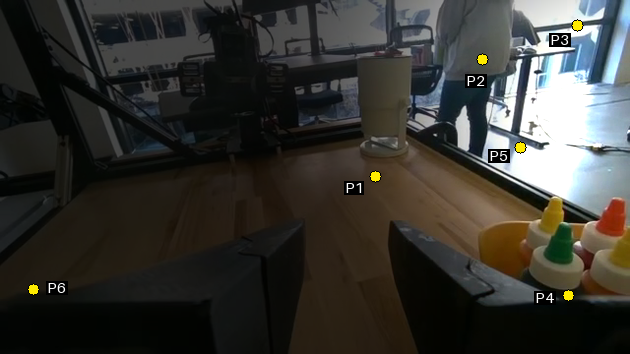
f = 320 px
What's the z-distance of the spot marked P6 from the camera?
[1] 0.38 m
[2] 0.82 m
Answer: 1
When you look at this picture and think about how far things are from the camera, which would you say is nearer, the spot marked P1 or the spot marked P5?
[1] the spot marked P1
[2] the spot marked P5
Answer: 1
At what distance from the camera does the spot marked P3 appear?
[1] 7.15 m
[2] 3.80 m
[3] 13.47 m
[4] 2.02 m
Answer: 2
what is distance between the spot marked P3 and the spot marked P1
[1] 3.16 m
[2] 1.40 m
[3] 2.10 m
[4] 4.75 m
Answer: 4
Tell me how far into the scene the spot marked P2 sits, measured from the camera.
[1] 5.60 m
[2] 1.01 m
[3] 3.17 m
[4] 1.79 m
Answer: 4
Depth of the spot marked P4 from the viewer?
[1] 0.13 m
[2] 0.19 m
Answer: 2
